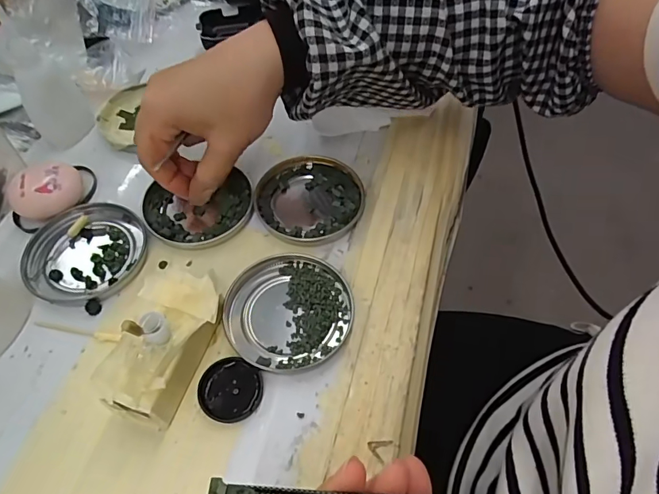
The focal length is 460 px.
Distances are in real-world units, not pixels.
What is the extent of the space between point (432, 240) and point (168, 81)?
20.2 centimetres

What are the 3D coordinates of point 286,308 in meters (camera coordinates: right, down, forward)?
(-0.027, 0.040, 0.294)

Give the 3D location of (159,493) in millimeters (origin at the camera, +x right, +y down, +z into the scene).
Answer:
(-88, 127, 236)

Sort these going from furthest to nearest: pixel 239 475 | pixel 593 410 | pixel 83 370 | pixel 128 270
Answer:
pixel 128 270 > pixel 83 370 > pixel 239 475 > pixel 593 410

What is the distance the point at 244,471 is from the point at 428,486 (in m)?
0.105

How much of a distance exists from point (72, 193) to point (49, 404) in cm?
14.8

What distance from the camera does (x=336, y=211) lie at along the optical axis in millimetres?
332

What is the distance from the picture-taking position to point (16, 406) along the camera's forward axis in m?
0.260

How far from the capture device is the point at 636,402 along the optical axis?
0.188 metres

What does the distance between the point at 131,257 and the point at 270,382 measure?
13.4 cm

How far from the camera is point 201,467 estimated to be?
0.243m

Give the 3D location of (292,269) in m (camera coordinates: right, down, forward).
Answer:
(-0.025, 0.015, 0.308)

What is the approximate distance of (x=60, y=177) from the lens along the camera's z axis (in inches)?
12.98

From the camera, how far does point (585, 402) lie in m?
0.210

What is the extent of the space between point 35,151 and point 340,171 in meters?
0.250

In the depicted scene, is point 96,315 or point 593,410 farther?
point 96,315

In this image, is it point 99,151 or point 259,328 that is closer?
point 259,328

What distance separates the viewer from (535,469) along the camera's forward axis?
0.276 metres

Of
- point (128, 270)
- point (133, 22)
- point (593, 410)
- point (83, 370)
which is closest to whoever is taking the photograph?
point (593, 410)

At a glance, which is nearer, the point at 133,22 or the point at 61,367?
the point at 61,367

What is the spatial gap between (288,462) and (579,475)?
0.139m

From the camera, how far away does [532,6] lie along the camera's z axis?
27.4cm

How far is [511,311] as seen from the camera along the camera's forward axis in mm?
1134
